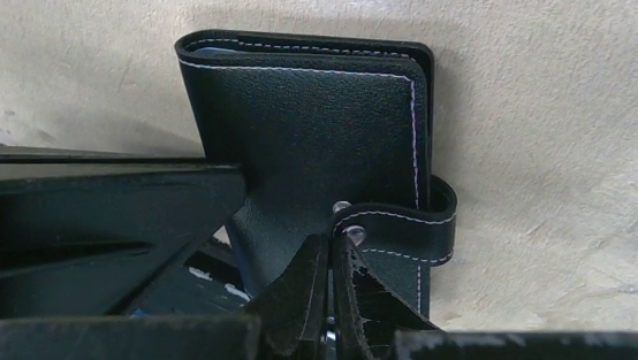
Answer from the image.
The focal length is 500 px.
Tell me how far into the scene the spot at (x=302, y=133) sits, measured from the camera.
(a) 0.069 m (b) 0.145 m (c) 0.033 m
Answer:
(b)
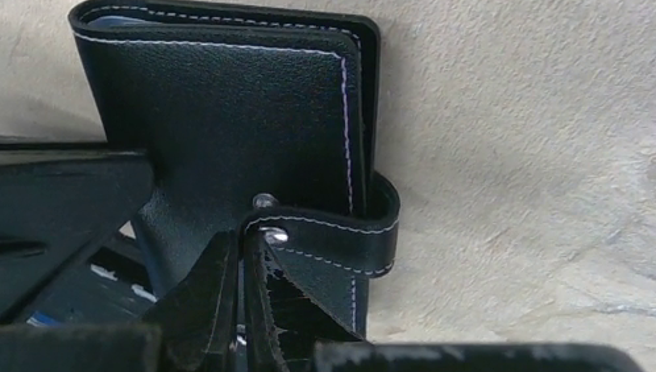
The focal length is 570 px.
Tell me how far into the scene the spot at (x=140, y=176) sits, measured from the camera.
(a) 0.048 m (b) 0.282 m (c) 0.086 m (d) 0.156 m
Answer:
(d)
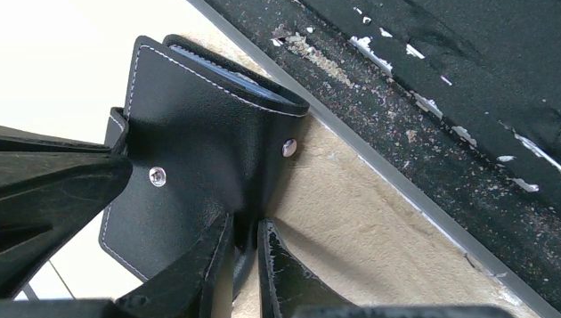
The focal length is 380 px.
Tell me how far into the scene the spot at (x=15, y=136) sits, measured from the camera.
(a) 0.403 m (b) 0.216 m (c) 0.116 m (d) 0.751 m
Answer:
(c)
